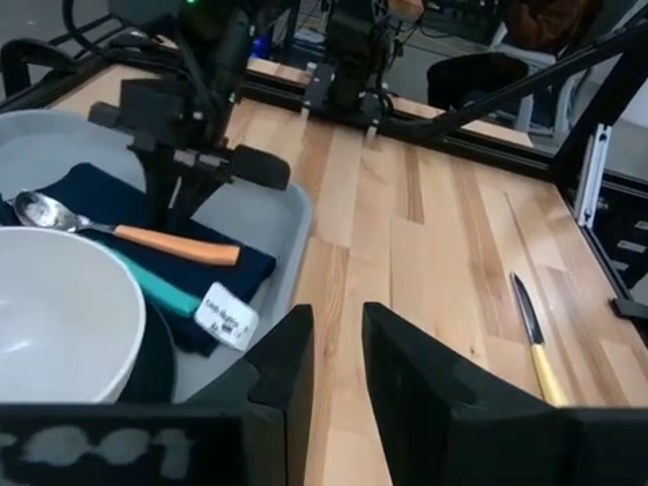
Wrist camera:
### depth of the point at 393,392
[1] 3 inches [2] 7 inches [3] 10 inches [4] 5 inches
1

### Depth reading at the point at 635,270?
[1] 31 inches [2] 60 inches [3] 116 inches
1

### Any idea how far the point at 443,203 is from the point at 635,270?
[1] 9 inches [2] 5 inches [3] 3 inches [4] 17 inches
4

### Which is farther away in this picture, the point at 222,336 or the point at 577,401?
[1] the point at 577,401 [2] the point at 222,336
1

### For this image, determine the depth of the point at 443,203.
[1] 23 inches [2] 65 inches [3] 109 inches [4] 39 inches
1

